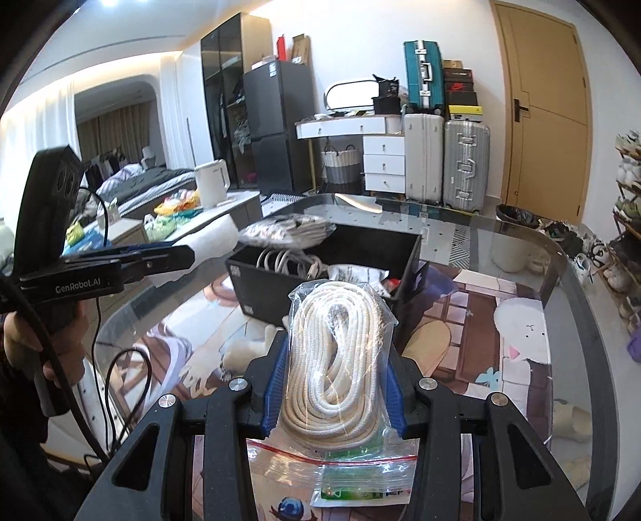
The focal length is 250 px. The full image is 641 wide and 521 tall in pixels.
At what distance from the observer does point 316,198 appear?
68.2cm

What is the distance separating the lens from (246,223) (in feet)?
3.680

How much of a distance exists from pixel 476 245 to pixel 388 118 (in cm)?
165.2

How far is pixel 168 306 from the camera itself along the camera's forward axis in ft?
0.975

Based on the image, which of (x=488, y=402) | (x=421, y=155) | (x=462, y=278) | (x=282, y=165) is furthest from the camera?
(x=282, y=165)

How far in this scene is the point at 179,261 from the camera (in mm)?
156

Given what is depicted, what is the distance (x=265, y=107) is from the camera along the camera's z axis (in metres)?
1.910

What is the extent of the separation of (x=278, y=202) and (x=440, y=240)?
2.036m

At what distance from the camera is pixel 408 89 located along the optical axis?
1.359m

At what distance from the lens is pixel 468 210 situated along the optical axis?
1599 millimetres

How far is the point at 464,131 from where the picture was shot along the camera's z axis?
1.300m

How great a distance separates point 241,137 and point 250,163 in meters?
0.349

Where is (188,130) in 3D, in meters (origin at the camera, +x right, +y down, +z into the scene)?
(-2.014, -2.073, 2.555)

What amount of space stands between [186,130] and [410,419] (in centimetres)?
387.8

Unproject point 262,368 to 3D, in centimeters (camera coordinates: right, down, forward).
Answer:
(-2.7, 3.5, 8.7)

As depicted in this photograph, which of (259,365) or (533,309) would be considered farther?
(533,309)

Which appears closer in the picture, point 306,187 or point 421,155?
point 421,155

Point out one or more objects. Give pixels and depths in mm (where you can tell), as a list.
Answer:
- printed mat [473, 321]: 236 mm
- glass table [561, 257]
- green label [353, 473]: 126 mm
